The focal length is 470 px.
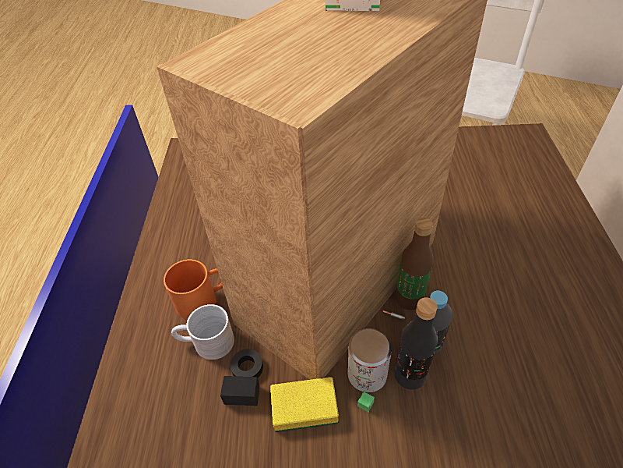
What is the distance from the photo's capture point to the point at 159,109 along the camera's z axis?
2721 mm

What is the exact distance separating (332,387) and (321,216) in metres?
0.40

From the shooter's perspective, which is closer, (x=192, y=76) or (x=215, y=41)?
(x=192, y=76)

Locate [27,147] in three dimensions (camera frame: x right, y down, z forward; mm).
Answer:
(-1512, -463, 2527)

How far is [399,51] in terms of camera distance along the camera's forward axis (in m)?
0.57

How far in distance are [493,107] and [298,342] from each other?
1.38m

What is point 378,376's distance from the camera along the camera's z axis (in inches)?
32.72

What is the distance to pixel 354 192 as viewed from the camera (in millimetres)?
636

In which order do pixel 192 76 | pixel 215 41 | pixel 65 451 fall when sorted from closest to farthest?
1. pixel 192 76
2. pixel 215 41
3. pixel 65 451

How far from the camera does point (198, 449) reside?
0.82m

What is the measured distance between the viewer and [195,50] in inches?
23.25

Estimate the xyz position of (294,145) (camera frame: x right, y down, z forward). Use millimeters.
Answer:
(-17, -91, 489)

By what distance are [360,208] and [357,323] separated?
12.52 inches

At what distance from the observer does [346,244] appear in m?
0.69

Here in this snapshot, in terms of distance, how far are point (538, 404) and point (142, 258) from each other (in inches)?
34.83

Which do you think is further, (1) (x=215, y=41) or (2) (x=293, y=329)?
(2) (x=293, y=329)

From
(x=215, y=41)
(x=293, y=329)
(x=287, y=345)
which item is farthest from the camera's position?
(x=287, y=345)

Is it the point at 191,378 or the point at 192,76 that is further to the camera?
the point at 191,378

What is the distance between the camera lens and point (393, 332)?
0.96m

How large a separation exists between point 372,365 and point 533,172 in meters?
0.78

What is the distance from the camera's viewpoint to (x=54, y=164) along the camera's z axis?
2413 mm

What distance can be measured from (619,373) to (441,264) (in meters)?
0.39

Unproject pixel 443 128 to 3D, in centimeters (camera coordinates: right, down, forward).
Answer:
(22.6, -18.0, 81.0)
